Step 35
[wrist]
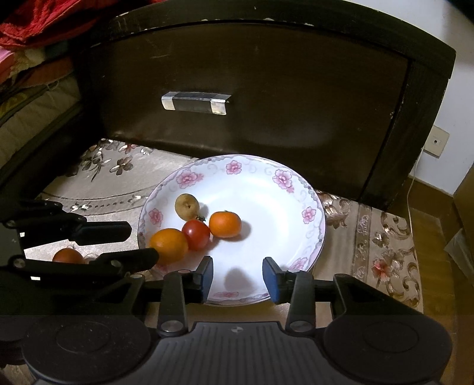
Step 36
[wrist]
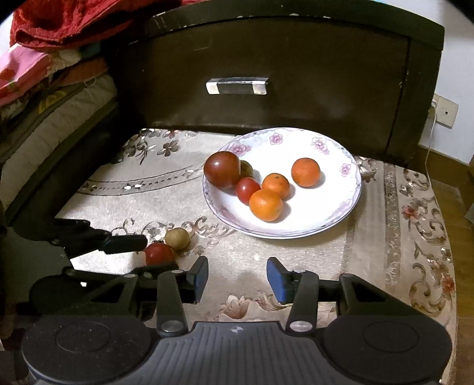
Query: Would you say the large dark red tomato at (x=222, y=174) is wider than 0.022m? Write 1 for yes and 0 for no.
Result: 1
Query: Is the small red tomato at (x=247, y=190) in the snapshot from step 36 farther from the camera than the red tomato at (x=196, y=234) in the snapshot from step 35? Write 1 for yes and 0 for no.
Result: 1
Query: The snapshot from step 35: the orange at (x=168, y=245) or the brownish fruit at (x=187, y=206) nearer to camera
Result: orange
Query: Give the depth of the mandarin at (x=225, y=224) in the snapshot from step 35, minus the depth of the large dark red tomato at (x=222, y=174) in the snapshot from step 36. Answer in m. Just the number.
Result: -0.032
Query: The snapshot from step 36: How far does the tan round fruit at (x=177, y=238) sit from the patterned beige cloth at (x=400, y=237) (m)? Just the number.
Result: 0.241
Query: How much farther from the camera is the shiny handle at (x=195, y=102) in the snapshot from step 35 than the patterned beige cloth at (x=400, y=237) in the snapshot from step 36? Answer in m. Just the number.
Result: 0.039
